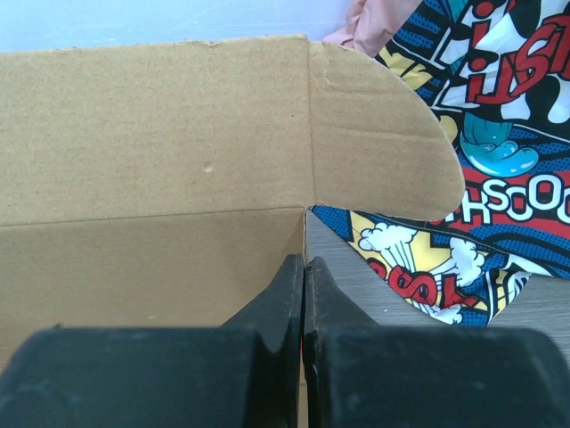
I need to know which is nearer the camera, point (237, 60) or point (405, 54).

point (237, 60)

If I'm looking through this camera, how far away is point (512, 306) in inches?

13.7in

Give me the range from the camera to point (204, 165). (in inches)

5.2in

Is it point (284, 163) or point (438, 294) that's closer to the camera?

point (284, 163)

what depth is point (224, 50) at
(in inches)

4.8in

